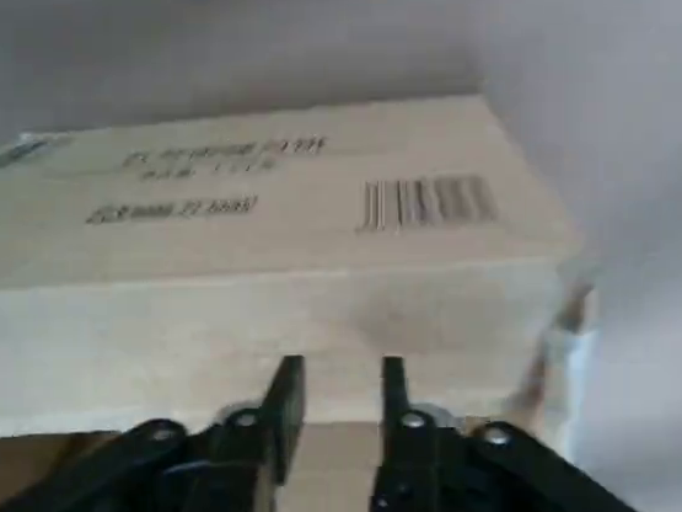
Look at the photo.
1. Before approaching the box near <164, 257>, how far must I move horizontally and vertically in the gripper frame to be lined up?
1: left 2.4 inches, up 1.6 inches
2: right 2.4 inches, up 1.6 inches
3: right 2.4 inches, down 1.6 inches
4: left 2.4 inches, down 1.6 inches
1: left 2.4 inches, up 1.6 inches
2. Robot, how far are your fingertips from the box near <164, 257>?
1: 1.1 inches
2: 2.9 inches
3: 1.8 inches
2: 2.9 inches
